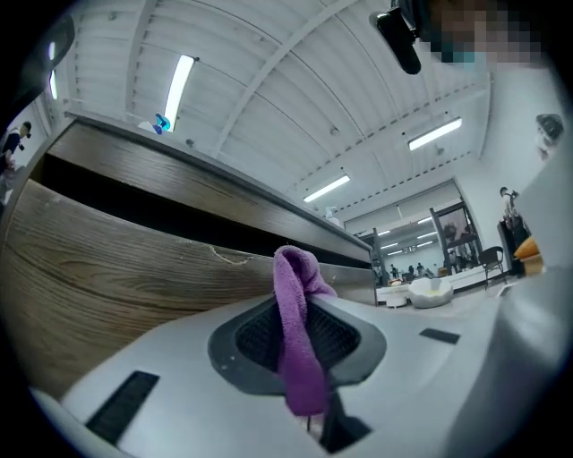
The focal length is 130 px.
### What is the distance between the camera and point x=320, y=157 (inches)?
97.8 in

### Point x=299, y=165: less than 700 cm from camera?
yes

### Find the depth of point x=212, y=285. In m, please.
0.108 m

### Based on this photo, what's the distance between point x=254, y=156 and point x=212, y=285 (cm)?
283.9 cm

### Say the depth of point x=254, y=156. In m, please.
2.461 m

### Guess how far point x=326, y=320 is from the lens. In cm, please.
7.3 cm

